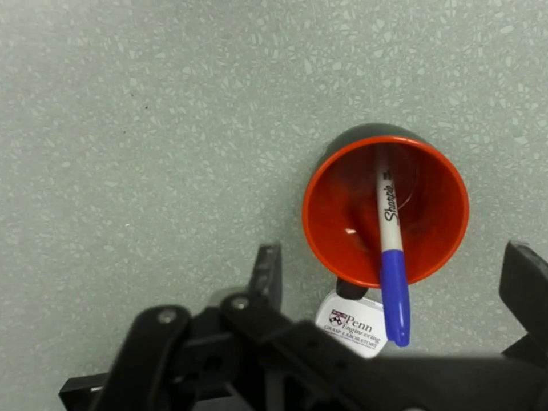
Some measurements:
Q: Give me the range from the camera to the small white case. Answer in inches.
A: around 13.0 inches
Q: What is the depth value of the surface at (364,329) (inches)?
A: around 13.0 inches
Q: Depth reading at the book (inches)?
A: There isn't a book in this view.
